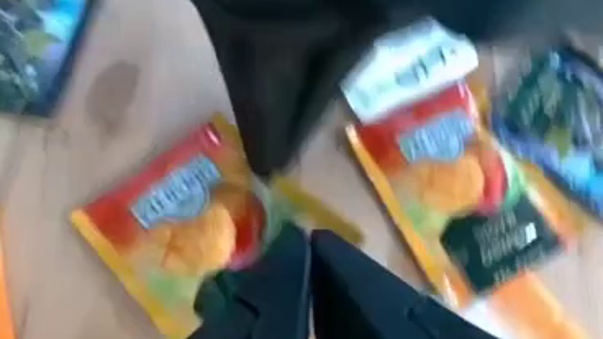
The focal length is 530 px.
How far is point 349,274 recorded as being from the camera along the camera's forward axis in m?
0.083

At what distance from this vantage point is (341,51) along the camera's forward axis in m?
0.149

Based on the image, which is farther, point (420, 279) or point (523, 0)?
point (420, 279)

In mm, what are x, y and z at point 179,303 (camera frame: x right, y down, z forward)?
(-40, 44, 171)

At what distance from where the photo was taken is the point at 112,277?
170 mm

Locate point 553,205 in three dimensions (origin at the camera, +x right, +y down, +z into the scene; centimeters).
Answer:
(9.7, 1.4, 21.3)

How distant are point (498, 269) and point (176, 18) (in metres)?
0.156

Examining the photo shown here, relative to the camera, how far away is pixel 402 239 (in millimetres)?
196

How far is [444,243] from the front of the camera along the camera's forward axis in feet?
0.643

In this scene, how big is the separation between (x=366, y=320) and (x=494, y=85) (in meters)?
0.184

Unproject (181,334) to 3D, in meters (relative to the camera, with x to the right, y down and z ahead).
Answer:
(-0.039, 0.053, 0.167)

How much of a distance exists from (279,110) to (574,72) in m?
0.152

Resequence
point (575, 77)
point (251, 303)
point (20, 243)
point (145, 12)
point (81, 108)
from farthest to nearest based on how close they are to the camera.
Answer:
point (575, 77)
point (145, 12)
point (81, 108)
point (20, 243)
point (251, 303)

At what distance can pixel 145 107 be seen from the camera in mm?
194

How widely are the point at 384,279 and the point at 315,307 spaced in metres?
0.018

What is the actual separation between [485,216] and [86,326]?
0.475 feet

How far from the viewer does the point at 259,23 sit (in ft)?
0.395

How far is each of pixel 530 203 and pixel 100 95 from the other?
168mm

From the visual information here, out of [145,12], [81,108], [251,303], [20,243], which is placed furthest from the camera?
[145,12]

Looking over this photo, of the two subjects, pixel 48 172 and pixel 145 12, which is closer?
pixel 48 172

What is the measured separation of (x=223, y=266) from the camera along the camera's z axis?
0.177 m

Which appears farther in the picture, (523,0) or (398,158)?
(398,158)

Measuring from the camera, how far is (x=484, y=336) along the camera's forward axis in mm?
65
